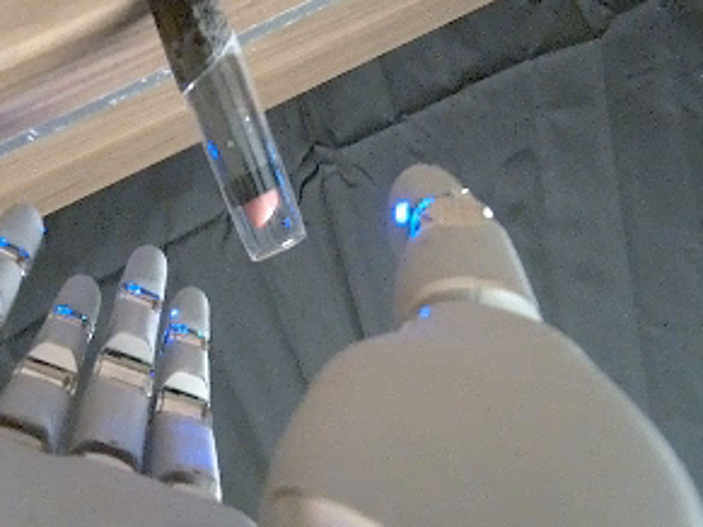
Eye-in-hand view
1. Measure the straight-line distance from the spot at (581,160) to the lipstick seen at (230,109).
73.3 cm.
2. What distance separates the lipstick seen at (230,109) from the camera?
15.2 cm.
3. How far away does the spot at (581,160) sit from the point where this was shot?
81.2 cm.
